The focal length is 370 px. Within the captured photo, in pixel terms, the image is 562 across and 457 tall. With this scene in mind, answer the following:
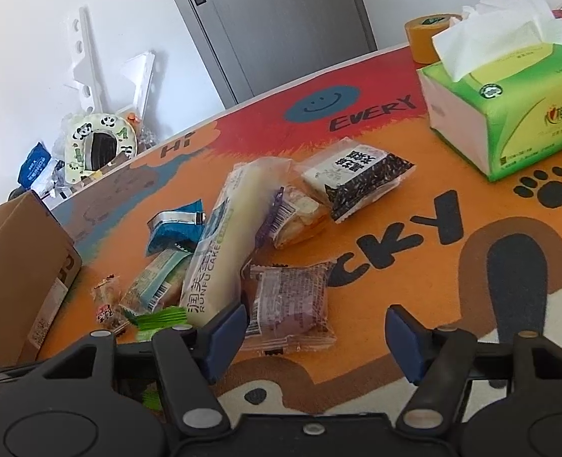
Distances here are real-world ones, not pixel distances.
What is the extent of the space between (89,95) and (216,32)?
717 millimetres

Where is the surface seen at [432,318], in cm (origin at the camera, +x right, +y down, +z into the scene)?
(7.6, 4.7, 17.7)

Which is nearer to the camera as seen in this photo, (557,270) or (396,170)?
(557,270)

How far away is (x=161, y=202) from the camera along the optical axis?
15.70 inches

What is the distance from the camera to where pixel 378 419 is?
0.187 feet

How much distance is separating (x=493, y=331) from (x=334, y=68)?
0.462 meters

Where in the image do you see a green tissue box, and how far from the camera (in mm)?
(520, 110), 190 mm

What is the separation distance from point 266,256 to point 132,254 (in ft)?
0.538

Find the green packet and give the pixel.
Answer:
(160, 319)

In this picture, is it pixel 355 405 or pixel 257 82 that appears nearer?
pixel 355 405

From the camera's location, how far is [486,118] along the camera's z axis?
0.636 ft

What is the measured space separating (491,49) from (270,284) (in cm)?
21.8

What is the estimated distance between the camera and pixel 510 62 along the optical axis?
0.204 m

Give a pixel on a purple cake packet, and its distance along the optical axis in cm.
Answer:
(291, 302), 19.2 cm

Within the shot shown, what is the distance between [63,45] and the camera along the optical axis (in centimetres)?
154.7

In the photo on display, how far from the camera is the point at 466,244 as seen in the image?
20.1cm

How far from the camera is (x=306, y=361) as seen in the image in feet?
0.620

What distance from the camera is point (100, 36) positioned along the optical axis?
5.152 ft

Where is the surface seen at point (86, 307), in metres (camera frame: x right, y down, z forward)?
(-0.179, 0.072, 0.307)

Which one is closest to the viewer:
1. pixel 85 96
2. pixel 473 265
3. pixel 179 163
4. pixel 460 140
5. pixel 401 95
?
pixel 473 265
